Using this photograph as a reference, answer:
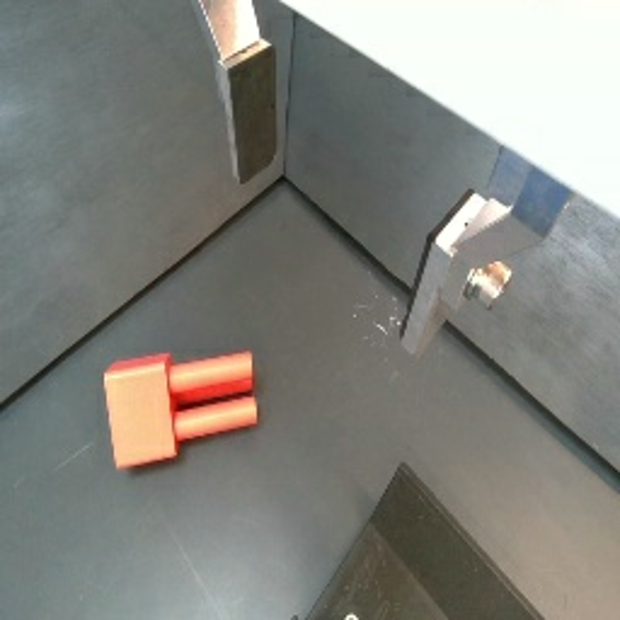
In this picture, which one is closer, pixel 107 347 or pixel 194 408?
pixel 194 408

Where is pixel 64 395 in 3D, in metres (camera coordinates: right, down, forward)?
(-0.197, 0.052, 0.311)

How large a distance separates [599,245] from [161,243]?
1.199 ft

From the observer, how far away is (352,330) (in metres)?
0.342

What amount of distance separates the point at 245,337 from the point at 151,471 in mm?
110

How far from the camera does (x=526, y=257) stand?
30.4 centimetres

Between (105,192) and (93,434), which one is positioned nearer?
(93,434)

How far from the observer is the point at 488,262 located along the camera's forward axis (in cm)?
10.2

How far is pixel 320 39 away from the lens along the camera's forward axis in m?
0.403

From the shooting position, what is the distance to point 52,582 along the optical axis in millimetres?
248

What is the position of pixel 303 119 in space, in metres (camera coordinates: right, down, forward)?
(0.001, -0.158, 0.415)

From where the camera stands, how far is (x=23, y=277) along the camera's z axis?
30.4cm

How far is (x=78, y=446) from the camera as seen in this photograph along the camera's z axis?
11.44 inches

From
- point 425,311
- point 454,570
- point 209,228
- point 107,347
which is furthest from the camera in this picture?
point 209,228

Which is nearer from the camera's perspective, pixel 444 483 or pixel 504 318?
pixel 444 483

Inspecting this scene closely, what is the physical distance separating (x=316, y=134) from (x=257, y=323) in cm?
17.2

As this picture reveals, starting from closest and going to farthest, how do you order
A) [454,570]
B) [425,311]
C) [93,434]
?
[425,311] < [454,570] < [93,434]

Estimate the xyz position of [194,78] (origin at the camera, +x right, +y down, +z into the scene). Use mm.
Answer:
(-105, -171, 368)

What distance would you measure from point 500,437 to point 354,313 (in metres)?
0.140

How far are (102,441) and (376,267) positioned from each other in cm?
26.6

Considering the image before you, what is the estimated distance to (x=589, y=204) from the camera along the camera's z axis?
0.284 metres

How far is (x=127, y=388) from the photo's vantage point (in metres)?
0.257

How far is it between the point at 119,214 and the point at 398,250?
257 millimetres
